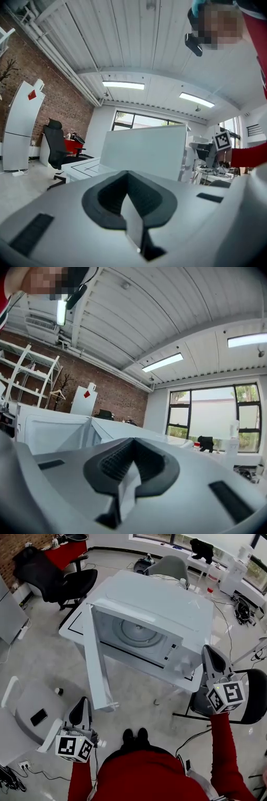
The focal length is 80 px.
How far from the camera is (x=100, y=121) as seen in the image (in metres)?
3.370

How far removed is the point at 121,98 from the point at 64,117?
2266mm

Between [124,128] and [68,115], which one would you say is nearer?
[68,115]

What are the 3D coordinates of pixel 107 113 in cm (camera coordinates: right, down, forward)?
(-117.9, -90.6, 343.5)

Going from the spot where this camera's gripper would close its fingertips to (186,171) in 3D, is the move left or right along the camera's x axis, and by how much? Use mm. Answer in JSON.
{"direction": "right", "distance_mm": 255}

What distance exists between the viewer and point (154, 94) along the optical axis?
2554 millimetres

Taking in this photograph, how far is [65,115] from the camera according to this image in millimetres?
1948

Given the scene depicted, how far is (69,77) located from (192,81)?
3.357 metres

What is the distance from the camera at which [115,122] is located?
3623 mm

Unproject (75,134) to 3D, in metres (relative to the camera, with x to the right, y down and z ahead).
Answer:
(-1.878, 0.026, 2.192)

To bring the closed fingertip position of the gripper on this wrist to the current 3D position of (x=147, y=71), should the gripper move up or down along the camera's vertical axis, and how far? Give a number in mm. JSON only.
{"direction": "up", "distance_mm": 1523}

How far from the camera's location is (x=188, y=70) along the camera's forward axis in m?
1.361

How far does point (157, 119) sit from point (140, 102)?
110.4 cm

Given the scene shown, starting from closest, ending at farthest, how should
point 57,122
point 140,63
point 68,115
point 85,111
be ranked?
point 57,122, point 140,63, point 68,115, point 85,111

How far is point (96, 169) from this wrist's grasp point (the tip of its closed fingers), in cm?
48.6

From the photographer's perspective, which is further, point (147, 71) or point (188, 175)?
point (147, 71)

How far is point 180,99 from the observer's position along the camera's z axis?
248.4 centimetres

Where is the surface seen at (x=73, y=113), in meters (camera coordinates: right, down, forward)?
(-2.097, -0.701, 2.294)

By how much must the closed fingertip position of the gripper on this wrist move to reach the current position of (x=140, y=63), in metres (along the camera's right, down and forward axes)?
(0.211, -1.703, 1.399)

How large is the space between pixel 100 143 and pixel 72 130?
1.260 meters

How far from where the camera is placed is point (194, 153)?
1.079 ft

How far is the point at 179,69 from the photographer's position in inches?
55.76

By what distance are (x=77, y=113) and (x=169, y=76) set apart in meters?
3.133

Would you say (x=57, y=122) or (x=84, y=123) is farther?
(x=84, y=123)

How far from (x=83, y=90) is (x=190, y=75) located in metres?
3.209

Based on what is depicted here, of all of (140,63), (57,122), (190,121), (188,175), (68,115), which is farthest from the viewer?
(190,121)

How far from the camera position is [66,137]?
1.765m
